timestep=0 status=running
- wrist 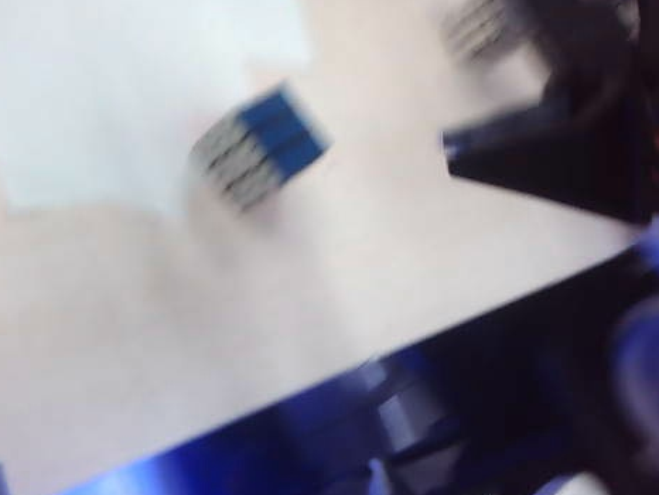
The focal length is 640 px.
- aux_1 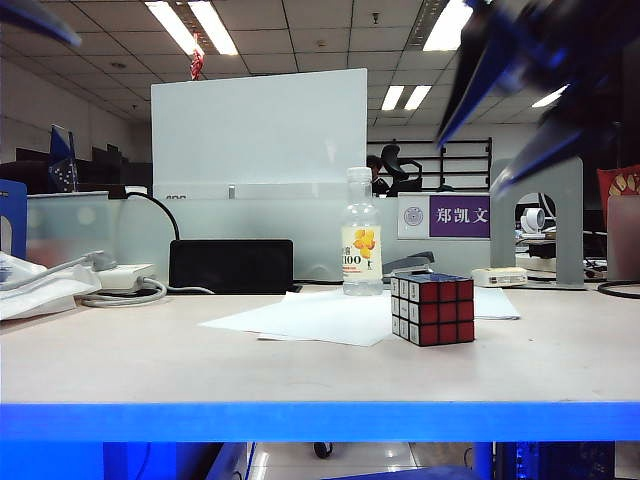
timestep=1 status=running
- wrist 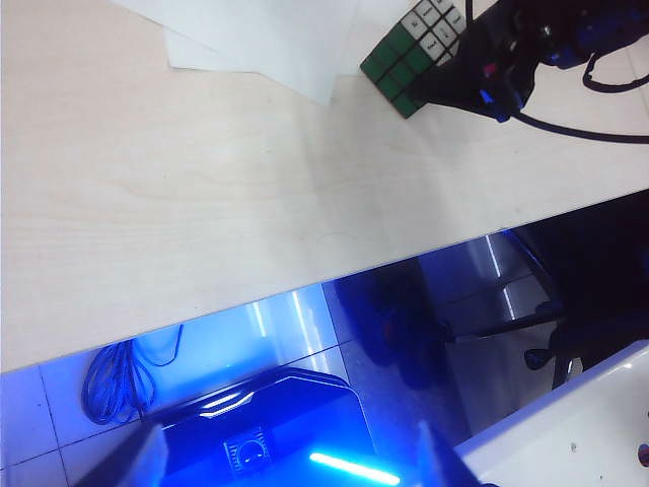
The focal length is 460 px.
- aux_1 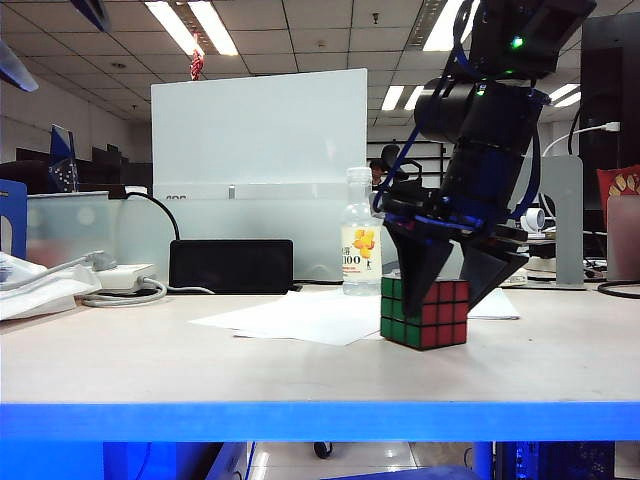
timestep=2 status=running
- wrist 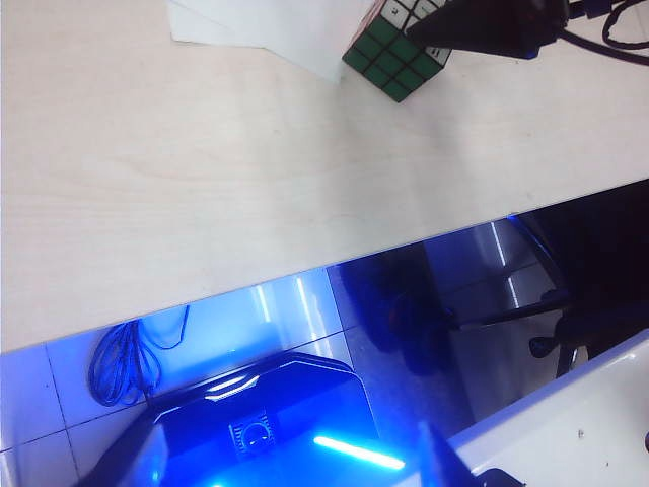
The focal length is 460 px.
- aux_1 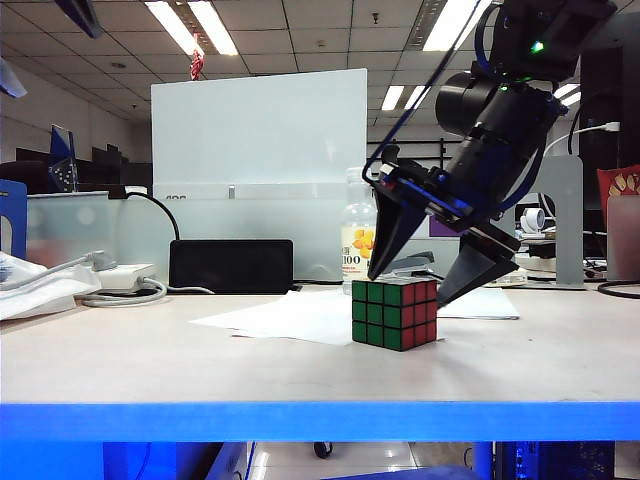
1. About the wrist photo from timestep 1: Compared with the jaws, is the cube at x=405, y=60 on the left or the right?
right
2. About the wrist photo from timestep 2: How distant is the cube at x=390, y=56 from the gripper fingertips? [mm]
roughly 292 mm
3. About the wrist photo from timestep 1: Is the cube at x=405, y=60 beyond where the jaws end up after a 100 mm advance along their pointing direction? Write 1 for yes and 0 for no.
1
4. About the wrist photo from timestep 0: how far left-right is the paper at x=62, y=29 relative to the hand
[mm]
left: 116 mm
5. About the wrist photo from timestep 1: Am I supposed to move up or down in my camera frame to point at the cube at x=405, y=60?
up
